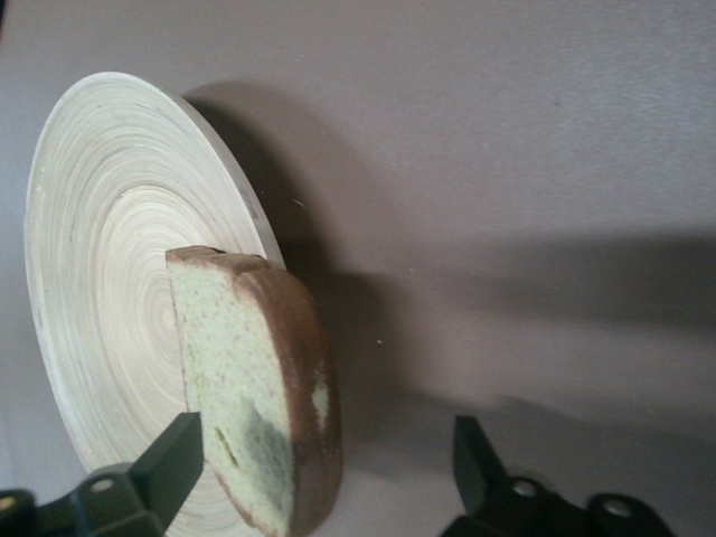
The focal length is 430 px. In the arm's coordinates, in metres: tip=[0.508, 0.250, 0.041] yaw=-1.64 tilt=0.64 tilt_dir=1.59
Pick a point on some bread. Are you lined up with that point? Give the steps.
Bread: at (252, 379)
Going straight down, the gripper lands at: (332, 427)
Gap right in the image ≈ -0.017 m
Gap up in the image ≈ 0.023 m
Image right, in the arm's axes = (cos(yaw), sin(yaw)) = (cos(-1.64), sin(-1.64)) = (-0.069, -0.998)
Image up, in the arm's axes = (-sin(yaw), cos(yaw)) = (0.998, -0.069)
Move = gap right × image right + gap up × image up = -0.017 × (-0.069, -0.998) + 0.023 × (0.998, -0.069) = (0.024, 0.015) m
Goal = tip + move = (0.508, 0.250) + (0.024, 0.015) = (0.532, 0.265) m
Distance to move = √(0.024² + 0.015²) = 0.028 m
Lined up (within 0.02 m)? 0.028 ≥ 0.02, so no
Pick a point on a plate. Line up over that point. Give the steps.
Plate: at (111, 224)
Going straight down, the gripper lands at: (332, 427)
Gap right in the image ≈ -0.219 m
Gap up in the image ≈ 0.069 m
Image right, in the arm's axes = (cos(yaw), sin(yaw)) = (cos(-1.64), sin(-1.64)) = (-0.069, -0.998)
Image up, in the arm's axes = (-sin(yaw), cos(yaw)) = (0.998, -0.069)
Move = gap right × image right + gap up × image up = -0.219 × (-0.069, -0.998) + 0.069 × (0.998, -0.069) = (0.084, 0.214) m
Goal = tip + move = (0.508, 0.250) + (0.084, 0.214) = (0.592, 0.464) m
Distance to move = √(0.084² + 0.214²) = 0.230 m
Lined up already (within 0.02 m)? 0.230 ≥ 0.02, so no
